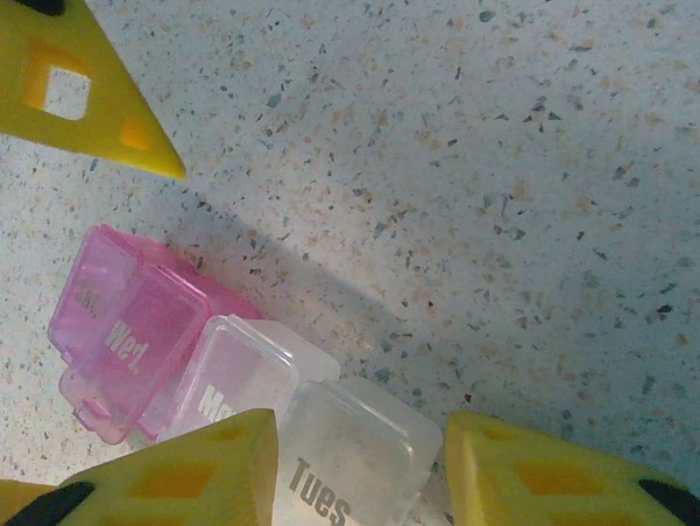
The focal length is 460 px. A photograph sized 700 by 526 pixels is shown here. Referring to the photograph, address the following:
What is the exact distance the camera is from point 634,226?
3.50 inches

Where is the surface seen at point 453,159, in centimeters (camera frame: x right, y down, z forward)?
(2.5, -2.5, 10.8)

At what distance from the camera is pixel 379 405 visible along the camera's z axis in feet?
0.308

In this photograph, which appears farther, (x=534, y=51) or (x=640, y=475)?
(x=534, y=51)

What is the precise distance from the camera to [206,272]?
0.463ft

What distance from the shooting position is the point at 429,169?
0.111 meters

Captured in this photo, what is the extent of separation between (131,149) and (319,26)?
0.236 feet

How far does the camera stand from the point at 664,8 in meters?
0.091

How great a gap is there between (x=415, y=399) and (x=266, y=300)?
0.164 feet

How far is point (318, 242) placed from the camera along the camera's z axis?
123mm

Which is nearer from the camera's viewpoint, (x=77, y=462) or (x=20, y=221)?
(x=77, y=462)

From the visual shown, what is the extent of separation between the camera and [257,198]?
0.135 meters

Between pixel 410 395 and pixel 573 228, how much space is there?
52mm

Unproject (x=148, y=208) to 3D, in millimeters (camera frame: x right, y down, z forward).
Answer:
(-69, -19, 157)

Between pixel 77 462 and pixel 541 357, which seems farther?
pixel 77 462

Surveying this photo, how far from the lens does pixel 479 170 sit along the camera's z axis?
105 millimetres

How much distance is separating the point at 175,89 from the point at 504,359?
13.8 cm

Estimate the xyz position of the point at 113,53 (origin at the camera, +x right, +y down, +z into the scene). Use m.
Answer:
(-0.045, -0.040, 0.086)

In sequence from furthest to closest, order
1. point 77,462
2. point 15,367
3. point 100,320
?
point 15,367
point 77,462
point 100,320

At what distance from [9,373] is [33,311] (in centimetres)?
2.8

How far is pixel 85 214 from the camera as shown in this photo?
6.85 inches

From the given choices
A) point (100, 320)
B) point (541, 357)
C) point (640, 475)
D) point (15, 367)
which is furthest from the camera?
point (15, 367)

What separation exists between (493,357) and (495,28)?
0.251 feet
